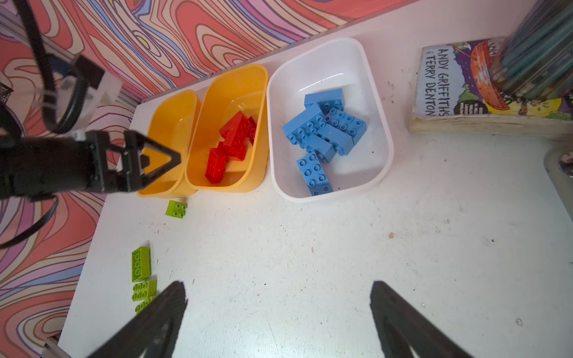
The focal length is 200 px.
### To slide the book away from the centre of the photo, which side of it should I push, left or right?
Left.

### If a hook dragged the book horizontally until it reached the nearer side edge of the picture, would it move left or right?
Right.

